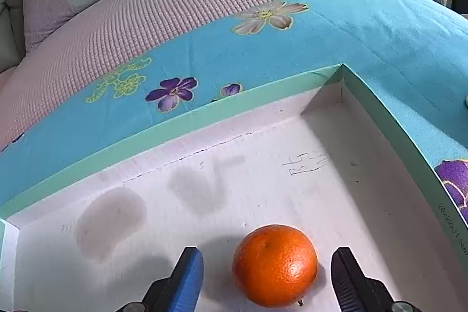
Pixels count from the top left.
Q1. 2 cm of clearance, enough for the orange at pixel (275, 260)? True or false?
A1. false

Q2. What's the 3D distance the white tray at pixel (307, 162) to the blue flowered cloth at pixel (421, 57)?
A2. 14.4 cm

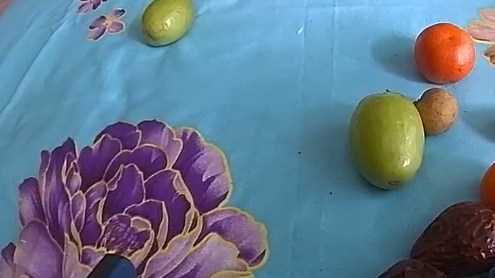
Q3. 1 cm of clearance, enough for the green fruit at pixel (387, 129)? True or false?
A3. false

